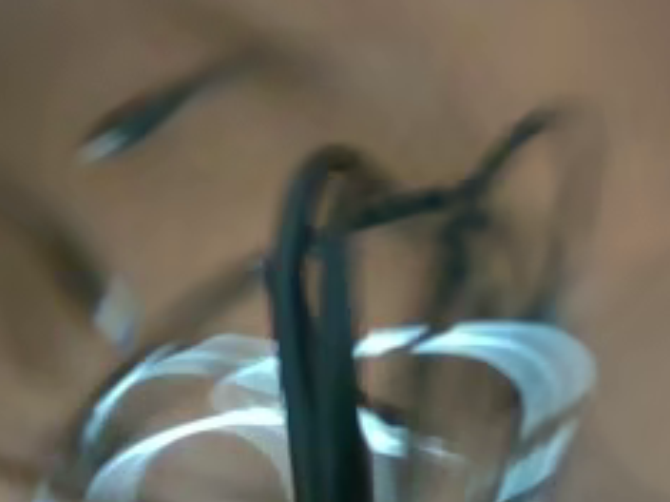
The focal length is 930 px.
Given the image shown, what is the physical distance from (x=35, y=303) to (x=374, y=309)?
11.0 cm

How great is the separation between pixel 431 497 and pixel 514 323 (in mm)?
69

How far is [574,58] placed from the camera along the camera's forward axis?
0.357m

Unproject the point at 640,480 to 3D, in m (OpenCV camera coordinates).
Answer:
(0.112, 0.084, 0.333)

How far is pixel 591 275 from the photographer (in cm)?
34.2

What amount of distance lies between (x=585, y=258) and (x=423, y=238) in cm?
6.5

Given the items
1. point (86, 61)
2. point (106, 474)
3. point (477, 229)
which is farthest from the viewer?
point (477, 229)

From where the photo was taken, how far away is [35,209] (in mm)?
289

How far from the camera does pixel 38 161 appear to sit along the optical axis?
0.960 feet

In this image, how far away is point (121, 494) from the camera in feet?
0.919

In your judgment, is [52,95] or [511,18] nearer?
[52,95]

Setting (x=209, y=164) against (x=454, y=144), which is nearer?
(x=209, y=164)

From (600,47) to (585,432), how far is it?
147 mm

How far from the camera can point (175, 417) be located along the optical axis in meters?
0.290

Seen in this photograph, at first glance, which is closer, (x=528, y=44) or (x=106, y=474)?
(x=106, y=474)

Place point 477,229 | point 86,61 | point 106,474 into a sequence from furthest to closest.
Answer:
point 477,229 > point 86,61 > point 106,474

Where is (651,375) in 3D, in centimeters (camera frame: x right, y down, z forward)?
(11.8, 4.7, 34.3)

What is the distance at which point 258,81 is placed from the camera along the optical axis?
1.045 ft

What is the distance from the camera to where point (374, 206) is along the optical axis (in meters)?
0.322

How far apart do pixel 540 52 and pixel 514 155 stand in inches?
1.66

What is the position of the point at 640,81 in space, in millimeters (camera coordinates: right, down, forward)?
(118, -65, 364)

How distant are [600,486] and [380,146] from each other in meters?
0.144

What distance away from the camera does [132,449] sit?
28.4cm
